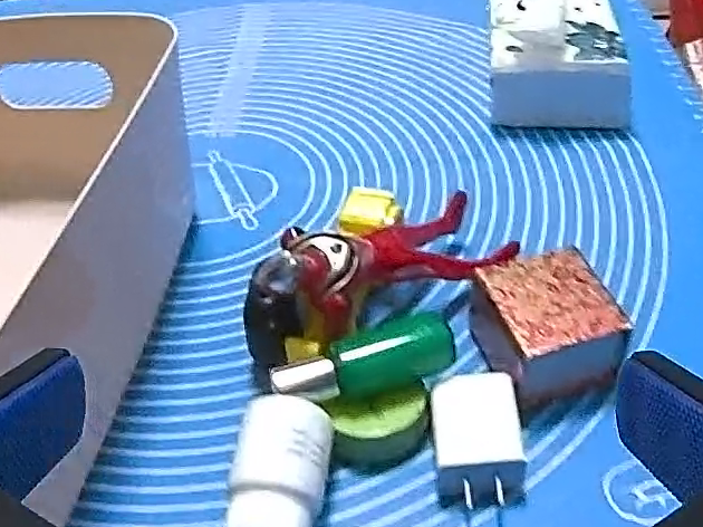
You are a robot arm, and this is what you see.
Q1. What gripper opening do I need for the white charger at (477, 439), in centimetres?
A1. 3.6 cm

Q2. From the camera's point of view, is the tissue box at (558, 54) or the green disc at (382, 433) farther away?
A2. the tissue box

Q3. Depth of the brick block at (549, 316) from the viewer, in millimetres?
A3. 347 mm

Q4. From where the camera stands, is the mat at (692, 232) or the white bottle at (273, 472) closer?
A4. the white bottle

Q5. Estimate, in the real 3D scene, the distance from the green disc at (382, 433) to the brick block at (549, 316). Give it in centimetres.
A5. 8.7 cm

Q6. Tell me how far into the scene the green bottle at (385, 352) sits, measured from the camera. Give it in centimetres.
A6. 33.3 cm

